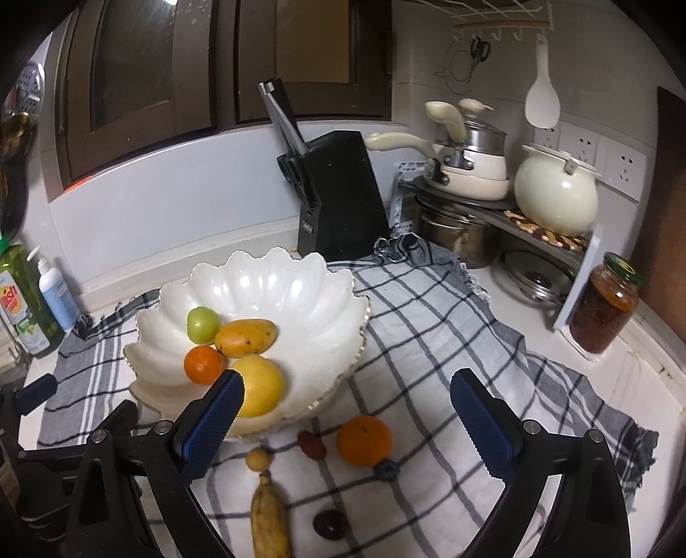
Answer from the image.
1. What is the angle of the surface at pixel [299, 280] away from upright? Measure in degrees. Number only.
40
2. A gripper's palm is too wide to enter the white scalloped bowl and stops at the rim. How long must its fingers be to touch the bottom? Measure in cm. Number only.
6
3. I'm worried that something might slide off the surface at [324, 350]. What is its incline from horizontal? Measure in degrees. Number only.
26
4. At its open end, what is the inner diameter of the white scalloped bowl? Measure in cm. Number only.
27
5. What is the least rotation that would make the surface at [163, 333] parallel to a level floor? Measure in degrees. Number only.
54
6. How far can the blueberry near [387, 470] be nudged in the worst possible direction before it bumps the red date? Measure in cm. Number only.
4
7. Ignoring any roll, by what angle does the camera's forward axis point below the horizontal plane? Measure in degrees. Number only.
33
